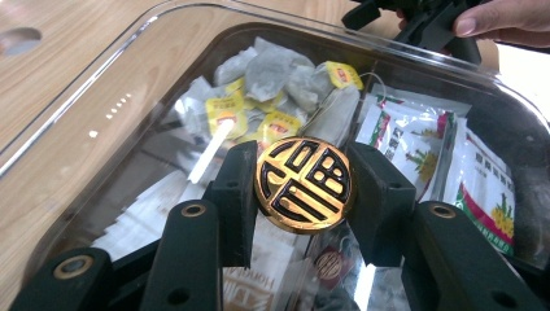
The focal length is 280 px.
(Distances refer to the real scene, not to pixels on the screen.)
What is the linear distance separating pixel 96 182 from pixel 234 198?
12.4cm

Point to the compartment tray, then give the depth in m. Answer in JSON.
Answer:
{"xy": [97, 105], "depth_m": 0.267}

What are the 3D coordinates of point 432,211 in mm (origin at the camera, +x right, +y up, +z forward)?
(38, -14, 68)

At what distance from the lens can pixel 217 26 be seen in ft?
1.108

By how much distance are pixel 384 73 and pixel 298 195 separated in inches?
7.25

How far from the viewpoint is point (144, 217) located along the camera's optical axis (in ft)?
0.603

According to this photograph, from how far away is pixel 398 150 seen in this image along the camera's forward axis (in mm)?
189

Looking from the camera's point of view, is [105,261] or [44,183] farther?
[44,183]

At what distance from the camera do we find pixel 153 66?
0.297 m

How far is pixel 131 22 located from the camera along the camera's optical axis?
13.27 inches

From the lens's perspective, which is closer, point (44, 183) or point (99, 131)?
point (44, 183)

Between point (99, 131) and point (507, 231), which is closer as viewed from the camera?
point (507, 231)

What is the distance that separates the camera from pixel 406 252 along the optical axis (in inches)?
2.89

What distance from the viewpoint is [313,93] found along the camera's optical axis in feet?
0.741

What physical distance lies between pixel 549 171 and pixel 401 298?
128 millimetres

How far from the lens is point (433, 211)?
0.068 meters

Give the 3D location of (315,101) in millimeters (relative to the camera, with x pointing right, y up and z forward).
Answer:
(33, 43, 226)

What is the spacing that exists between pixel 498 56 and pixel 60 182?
0.466 meters
